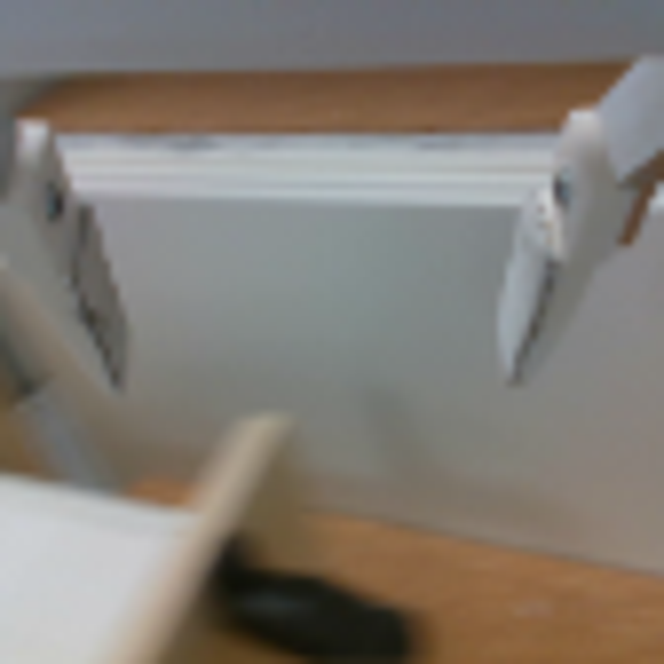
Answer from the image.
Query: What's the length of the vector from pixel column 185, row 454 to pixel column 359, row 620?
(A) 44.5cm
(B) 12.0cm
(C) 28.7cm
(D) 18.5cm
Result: (C) 28.7cm
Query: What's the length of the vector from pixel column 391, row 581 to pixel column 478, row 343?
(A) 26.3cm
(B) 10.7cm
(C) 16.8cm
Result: (C) 16.8cm
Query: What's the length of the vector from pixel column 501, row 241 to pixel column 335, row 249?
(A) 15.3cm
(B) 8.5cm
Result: (B) 8.5cm
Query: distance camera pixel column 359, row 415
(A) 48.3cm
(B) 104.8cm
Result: (A) 48.3cm
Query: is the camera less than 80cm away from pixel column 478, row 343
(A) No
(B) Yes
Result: (B) Yes
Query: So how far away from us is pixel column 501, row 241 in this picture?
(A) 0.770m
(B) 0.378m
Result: (B) 0.378m
